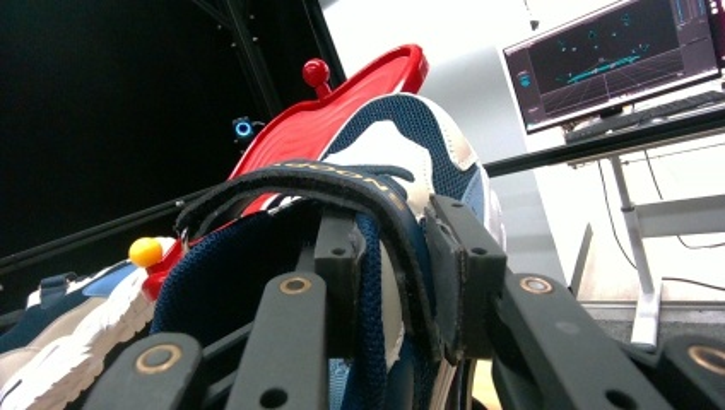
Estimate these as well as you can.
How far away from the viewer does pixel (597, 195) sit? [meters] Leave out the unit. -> 2.06
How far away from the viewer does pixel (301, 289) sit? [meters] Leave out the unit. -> 0.07
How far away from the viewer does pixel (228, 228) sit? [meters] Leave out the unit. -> 0.10
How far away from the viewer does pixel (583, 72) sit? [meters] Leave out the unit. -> 1.40
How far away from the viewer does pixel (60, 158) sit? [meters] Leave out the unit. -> 1.05
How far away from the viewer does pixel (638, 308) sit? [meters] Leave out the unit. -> 1.45
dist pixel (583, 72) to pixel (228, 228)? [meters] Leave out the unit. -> 1.64
